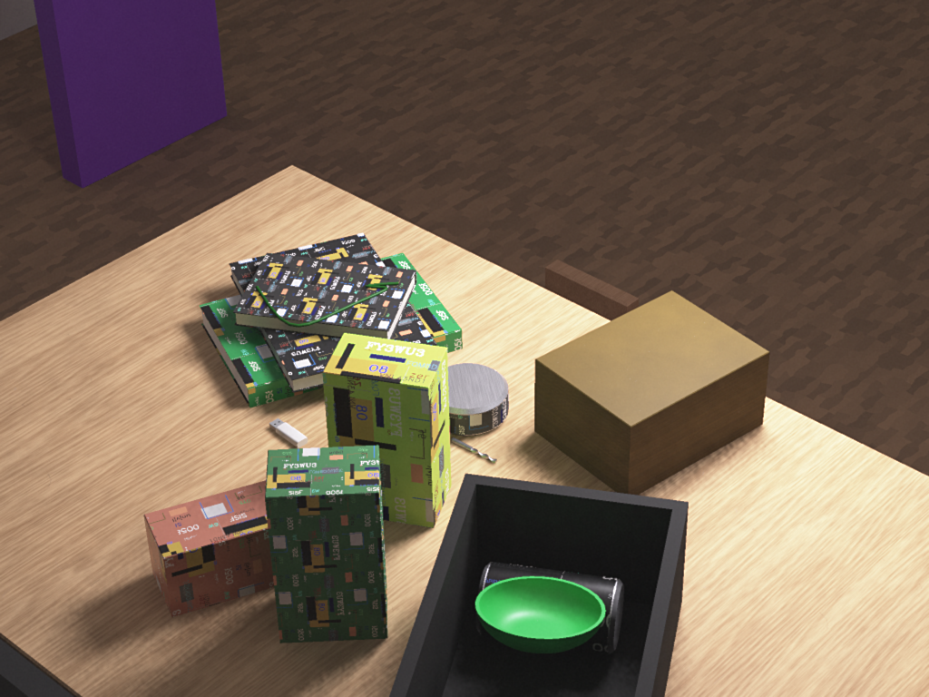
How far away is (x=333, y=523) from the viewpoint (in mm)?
1630

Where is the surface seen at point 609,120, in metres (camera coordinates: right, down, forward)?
(0.317, -0.500, 4.198)

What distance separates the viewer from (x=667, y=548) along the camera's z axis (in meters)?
1.626

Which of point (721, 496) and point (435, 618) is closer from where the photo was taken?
point (435, 618)

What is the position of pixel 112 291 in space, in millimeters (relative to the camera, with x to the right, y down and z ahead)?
(-398, -64, 2165)

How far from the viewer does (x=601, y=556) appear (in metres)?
1.717

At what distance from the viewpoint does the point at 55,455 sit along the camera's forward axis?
1932 millimetres

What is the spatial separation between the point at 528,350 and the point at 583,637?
21.22 inches

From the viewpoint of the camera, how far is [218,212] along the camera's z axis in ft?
7.531

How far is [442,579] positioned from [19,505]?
497 millimetres

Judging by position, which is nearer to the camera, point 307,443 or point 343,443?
point 343,443

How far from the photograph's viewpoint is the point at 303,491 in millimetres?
1616

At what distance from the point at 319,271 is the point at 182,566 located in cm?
47.2

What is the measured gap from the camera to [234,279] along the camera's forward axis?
2128mm

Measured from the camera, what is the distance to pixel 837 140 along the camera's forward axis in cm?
411.1

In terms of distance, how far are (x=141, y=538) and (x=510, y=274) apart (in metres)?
0.567

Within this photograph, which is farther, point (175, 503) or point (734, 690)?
point (175, 503)
